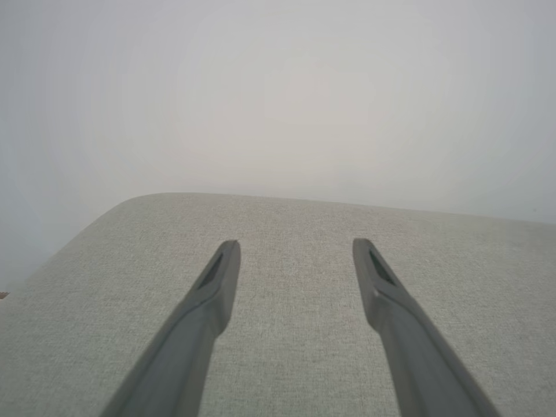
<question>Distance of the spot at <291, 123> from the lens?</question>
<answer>Roughly 61.5 centimetres from the viewpoint.</answer>
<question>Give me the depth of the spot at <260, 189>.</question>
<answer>Its depth is about 69.5 centimetres.</answer>
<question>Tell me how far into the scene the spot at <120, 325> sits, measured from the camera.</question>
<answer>That's 26.4 centimetres.</answer>
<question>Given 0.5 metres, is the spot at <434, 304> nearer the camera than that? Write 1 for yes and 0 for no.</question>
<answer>1</answer>
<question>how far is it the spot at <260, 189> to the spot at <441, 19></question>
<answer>Straight line: 50.7 centimetres.</answer>
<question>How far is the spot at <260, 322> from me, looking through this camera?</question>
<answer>Roughly 26.1 centimetres from the viewpoint.</answer>
